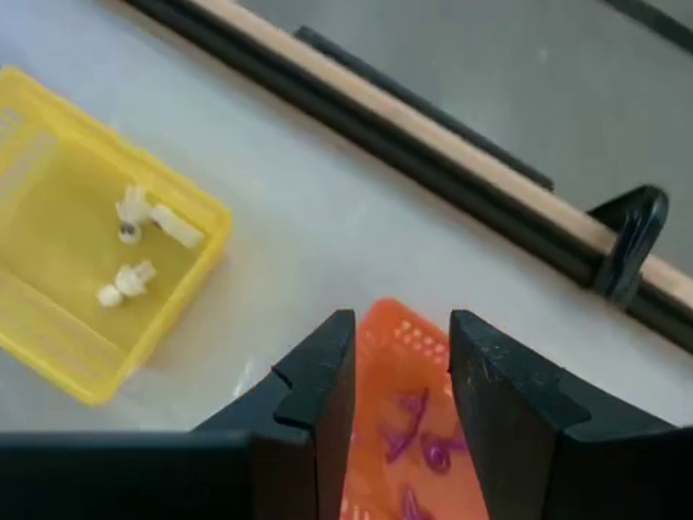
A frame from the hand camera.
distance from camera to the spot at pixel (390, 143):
293 millimeters.
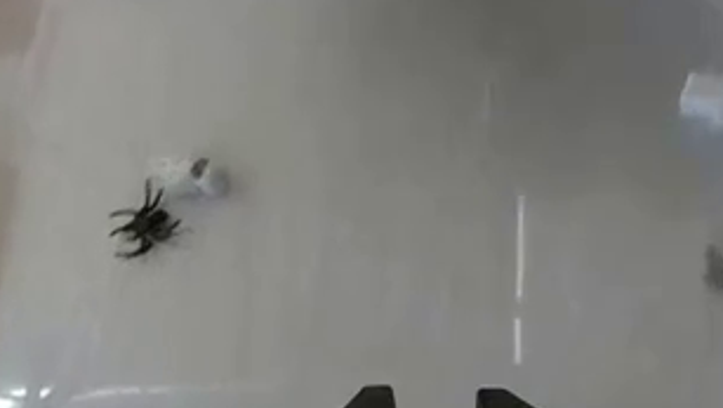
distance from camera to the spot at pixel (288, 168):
295 millimeters.
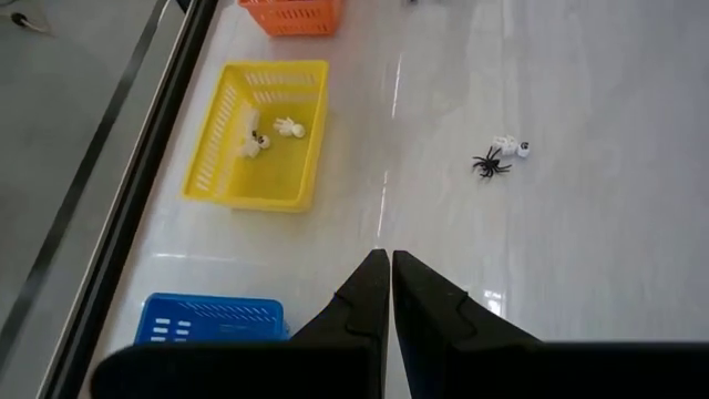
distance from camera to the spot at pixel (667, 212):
300 millimeters.
